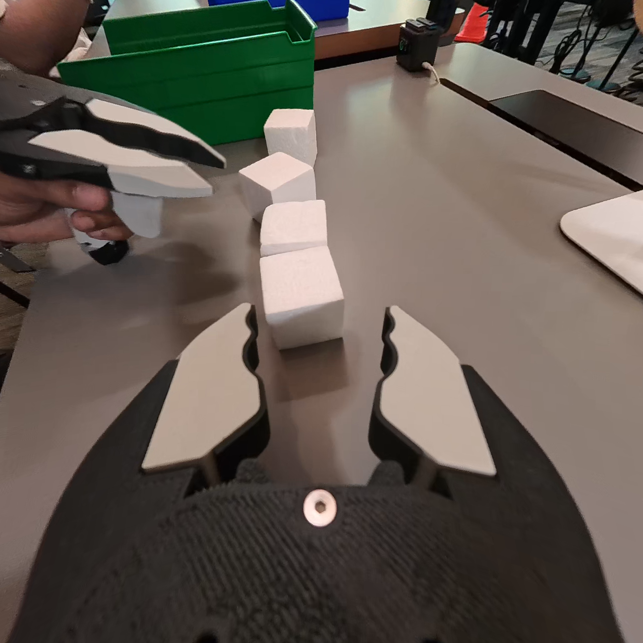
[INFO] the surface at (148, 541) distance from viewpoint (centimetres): 5
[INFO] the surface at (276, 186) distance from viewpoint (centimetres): 23
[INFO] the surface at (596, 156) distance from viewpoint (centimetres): 31
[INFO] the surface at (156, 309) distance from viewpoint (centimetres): 23
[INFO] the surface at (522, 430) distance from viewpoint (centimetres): 7
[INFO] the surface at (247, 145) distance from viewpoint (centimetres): 38
